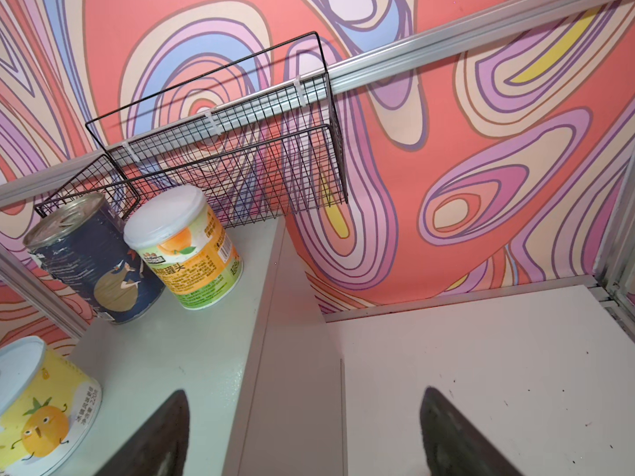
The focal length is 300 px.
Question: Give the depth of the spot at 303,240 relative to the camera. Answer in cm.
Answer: 59.9

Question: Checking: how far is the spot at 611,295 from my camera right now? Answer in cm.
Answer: 57.0

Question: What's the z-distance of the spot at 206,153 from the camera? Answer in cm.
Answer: 50.0

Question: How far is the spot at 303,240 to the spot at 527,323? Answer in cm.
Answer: 42.5

